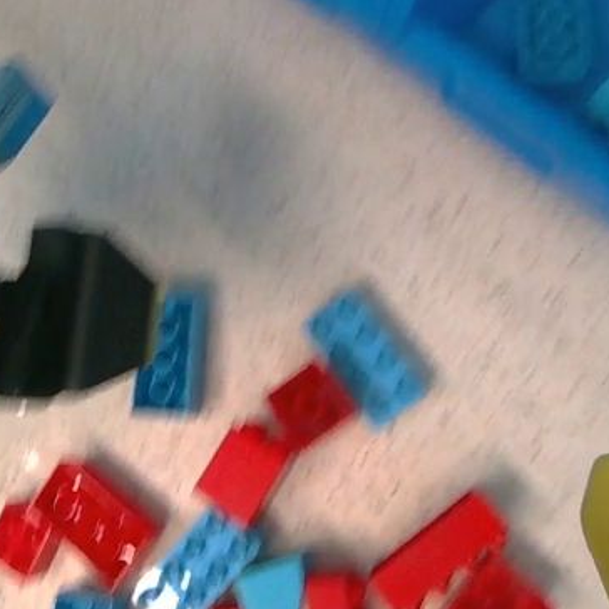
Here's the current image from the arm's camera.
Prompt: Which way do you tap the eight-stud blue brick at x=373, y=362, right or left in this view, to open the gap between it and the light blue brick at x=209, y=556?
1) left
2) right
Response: 2) right

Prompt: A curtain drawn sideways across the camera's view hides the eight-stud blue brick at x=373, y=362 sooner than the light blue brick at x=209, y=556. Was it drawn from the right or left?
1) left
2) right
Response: 2) right

